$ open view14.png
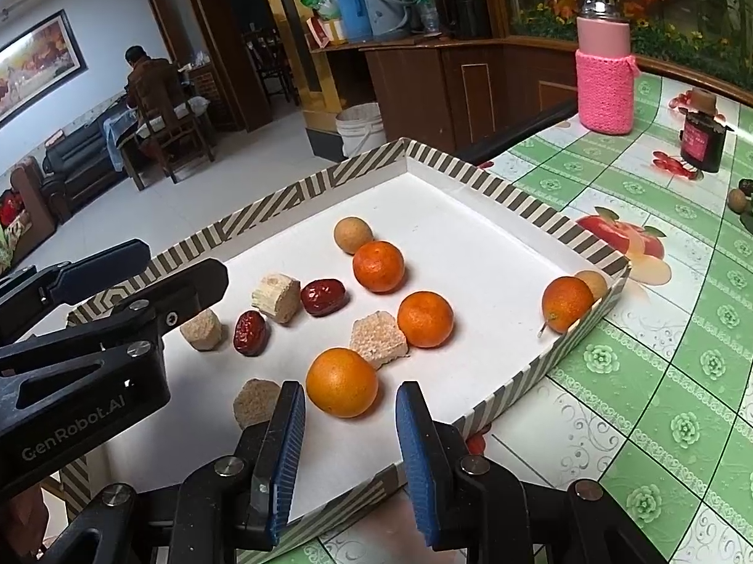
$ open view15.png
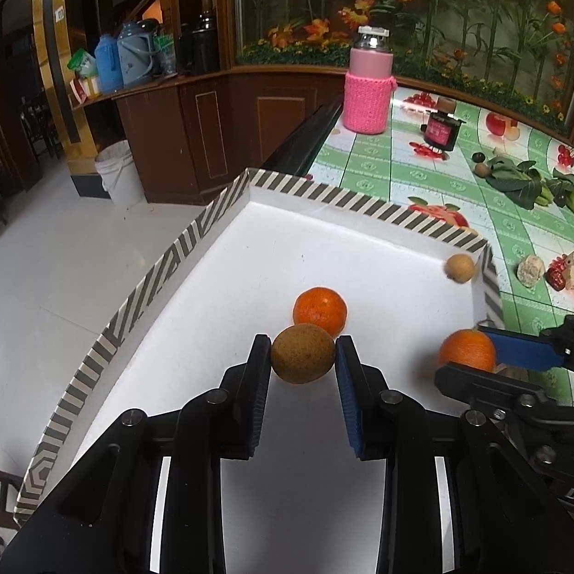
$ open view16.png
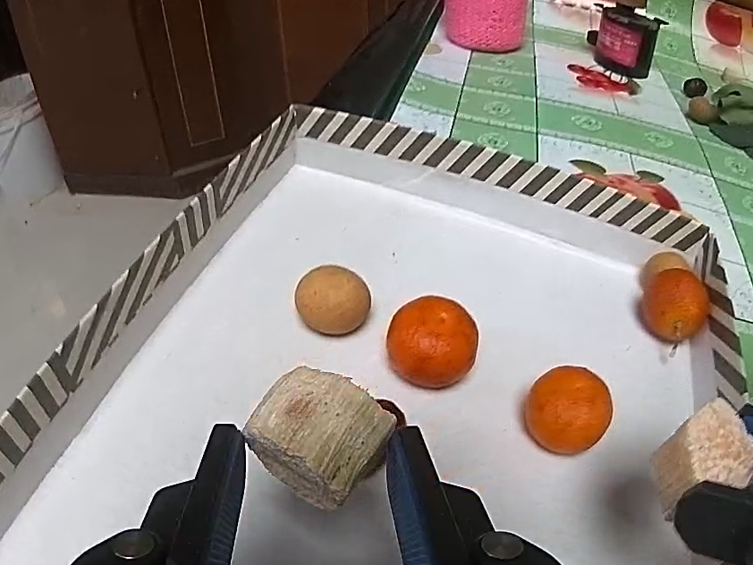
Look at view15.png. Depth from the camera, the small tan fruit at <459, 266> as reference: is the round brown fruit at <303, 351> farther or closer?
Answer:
closer
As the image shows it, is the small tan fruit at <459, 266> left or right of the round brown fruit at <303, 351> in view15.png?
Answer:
right
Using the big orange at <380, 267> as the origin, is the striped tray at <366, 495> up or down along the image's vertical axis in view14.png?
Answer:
down
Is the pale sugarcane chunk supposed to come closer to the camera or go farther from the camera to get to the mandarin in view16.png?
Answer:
farther
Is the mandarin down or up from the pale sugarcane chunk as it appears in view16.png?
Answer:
up
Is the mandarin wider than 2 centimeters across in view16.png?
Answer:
yes
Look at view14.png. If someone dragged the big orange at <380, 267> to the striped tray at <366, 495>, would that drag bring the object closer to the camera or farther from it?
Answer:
closer
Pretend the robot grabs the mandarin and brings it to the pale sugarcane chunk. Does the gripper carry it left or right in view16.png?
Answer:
left
